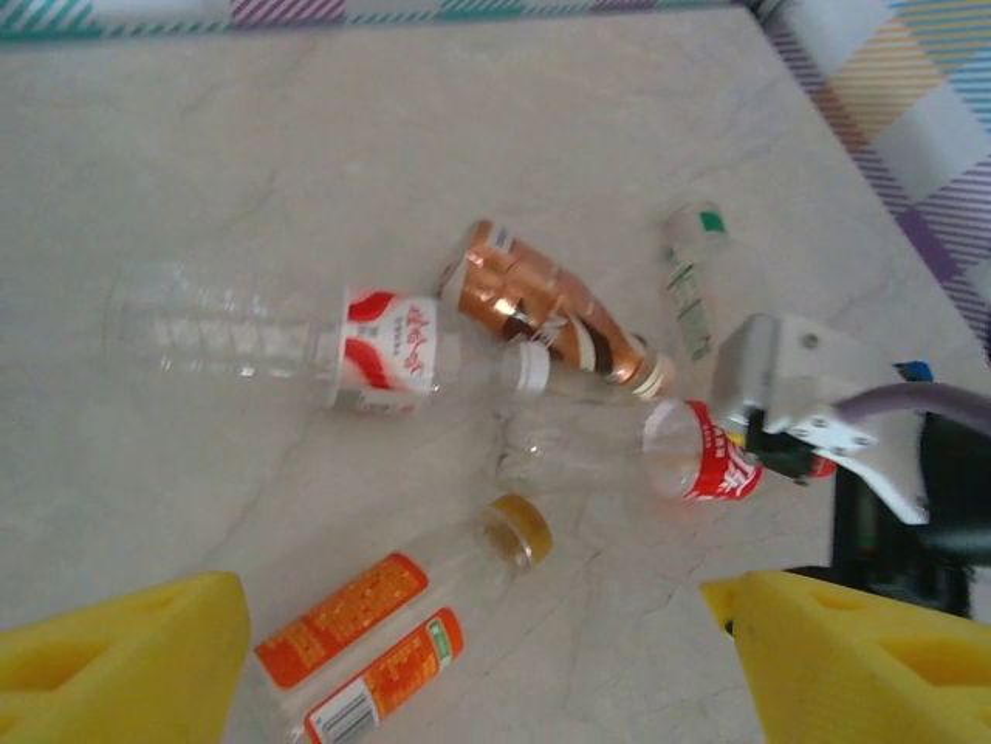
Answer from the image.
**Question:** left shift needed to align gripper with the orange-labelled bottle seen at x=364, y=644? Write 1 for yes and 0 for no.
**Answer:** 1

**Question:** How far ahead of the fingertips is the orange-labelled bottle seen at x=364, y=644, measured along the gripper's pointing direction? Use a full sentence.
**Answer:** The approach depth from the fingertips to the orange-labelled bottle seen at x=364, y=644 is about 0.110 meters.

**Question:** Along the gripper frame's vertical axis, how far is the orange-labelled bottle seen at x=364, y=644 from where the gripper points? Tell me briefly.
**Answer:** Move 0.140 meters down.

